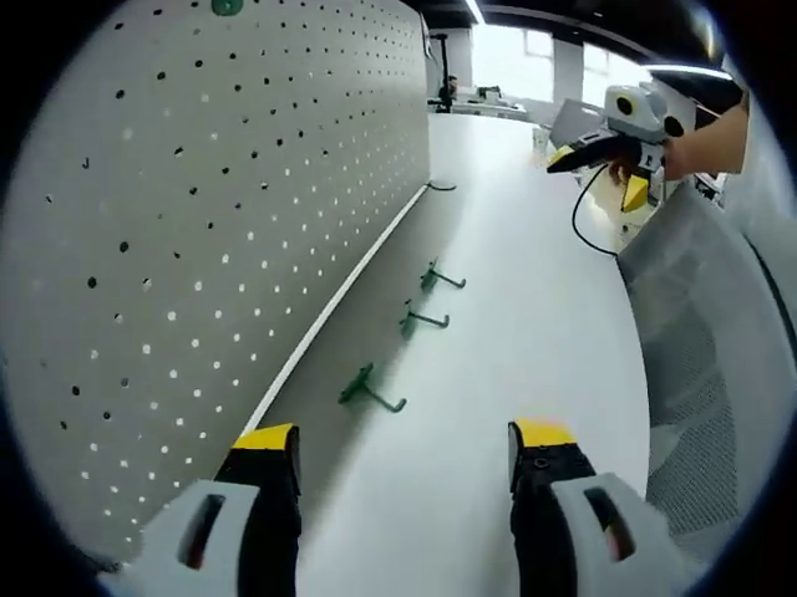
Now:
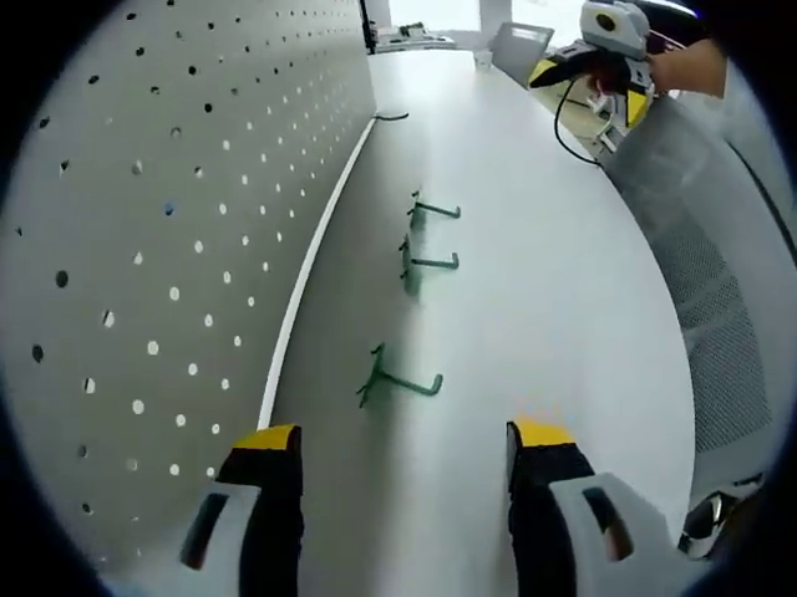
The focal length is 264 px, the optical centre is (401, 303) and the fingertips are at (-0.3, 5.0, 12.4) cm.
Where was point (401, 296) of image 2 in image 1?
[396, 337]
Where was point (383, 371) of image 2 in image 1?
[365, 384]
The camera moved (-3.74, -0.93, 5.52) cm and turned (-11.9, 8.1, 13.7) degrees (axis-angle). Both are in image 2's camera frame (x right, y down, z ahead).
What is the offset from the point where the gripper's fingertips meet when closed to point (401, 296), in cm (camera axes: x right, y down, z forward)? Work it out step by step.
Same point in image 1: (396, 337)
Lens distortion: small
Without the rotation = (396, 337) rotated by (11.9, -8.1, -13.7) degrees = (360, 287)
Disparity in x = 360 - 401 = -41 px
Pixels from centre = 360 - 401 = -41 px
Depth = (focal length · move right - pixels from centre · move ahead) / disparity = (264 · (-3.74) - (-41) · 5.52) / (-41) = (-987.36 - (-226.32)) / (-41) = -761.04 / (-41) = 18.6 cm
Right of the camera = (x - centre x) · depth / focal length = (401 - 401) · 18.6 / 264 = 0.0 cm
Down from the camera = (y - centre y) · depth / focal length = (296 - 303) · 18.6 / 264 = -0.5 cm
Offset = (right, down, depth) - fingertips = (0.0, -0.5, 18.6) - (-0.3, 5.0, 12.4) = (0.3, -5.5, 6.2) cm
Between the fingers? no
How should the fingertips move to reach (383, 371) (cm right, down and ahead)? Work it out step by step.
Same point in image 1: (365, 384)
Lens distortion: small
Without the rotation = (365, 384) rotated by (11.9, -8.1, -13.7) degrees = (342, 339)
Disparity in x = 342 - 383 = -41 px
Pixels from centre = 342 - 401 = -59 px
Depth = (focal length · move right - pixels from centre · move ahead) / disparity = (264 · (-3.74) - (-59) · 5.52) / (-41) = (-987.36 - (-325.68)) / (-41) = -661.68 / (-41) = 16.1 cm
Right of the camera = (x - centre x) · depth / focal length = (383 - 401) · 16.1 / 264 = -1.1 cm
Down from the camera = (y - centre y) · depth / focal length = (371 - 303) · 16.1 / 264 = 4.1 cm
Offset = (right, down, depth) - fingertips = (-1.1, 4.1, 16.1) - (-0.3, 5.0, 12.4) = (-0.8, -0.9, 3.7) cm
Between the fingers? no
